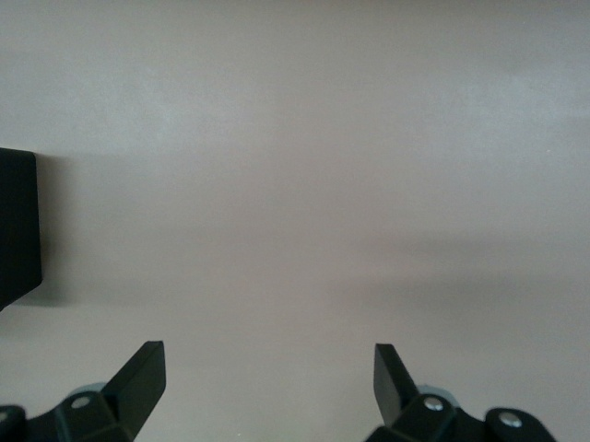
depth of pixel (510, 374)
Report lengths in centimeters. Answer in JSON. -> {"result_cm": 59.9}
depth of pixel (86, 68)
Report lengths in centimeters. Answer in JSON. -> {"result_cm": 53.8}
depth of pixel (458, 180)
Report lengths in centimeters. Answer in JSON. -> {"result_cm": 55.4}
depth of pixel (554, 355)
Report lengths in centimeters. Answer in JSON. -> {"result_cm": 59.3}
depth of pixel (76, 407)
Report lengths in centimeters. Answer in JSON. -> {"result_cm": 10.2}
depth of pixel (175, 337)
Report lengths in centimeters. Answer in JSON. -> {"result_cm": 60.1}
